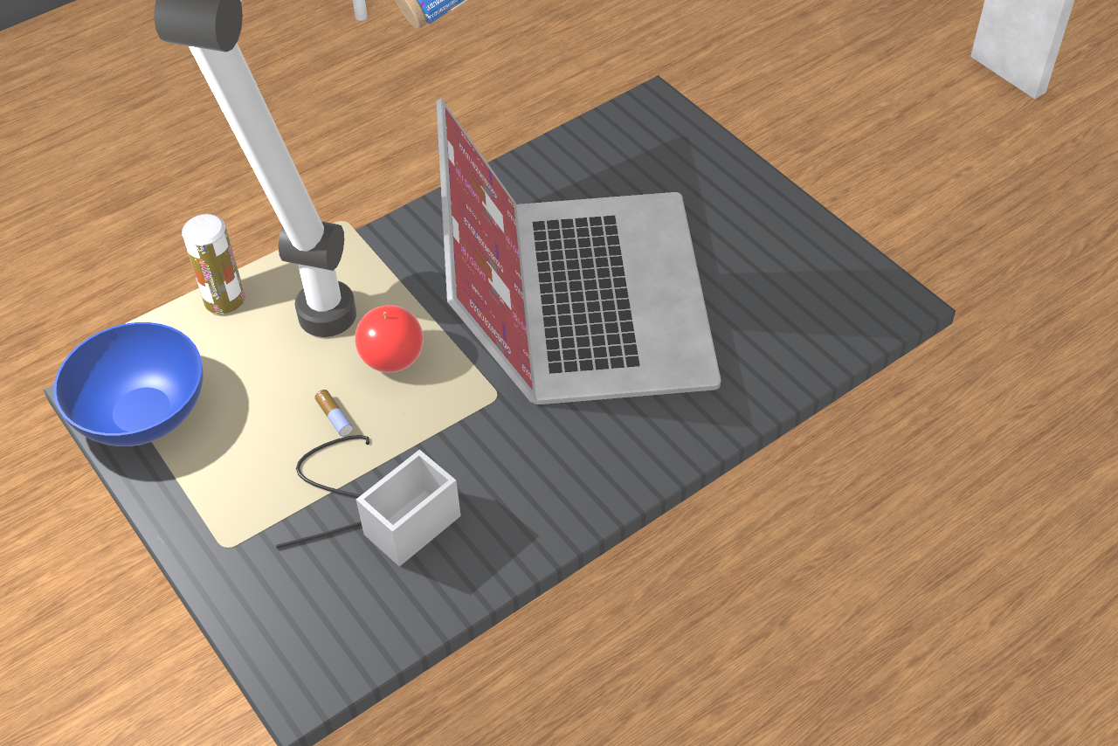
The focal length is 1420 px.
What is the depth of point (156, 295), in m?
2.731
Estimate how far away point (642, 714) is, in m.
2.159
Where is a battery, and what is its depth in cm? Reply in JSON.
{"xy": [334, 412], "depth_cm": 168.9}
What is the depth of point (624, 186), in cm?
195.3
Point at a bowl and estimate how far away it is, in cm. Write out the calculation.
Position in the image: (129, 383)
Edge pixels: (54, 384), (201, 384)
Apparent size = 201 - 54 = 147 px
Actual size ≈ 16.8 cm
Depth = focal length * actual size / apparent size = 1420 * 16.8 / 147 = 162.3 cm
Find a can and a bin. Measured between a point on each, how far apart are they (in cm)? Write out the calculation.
Can: at (213, 264), depth ≈ 174.1 cm
Bin: at (402, 500), depth ≈ 160.9 cm
Gap in the image plane ≈ 37.1 cm
Depth gap = 174.1 - 160.9 = 13.2 cm
Straight-line distance = sqrt(gap in the image plane^2 + depth gap^2) = sqrt(37.1^2 + 13.2^2) = 39.4 cm
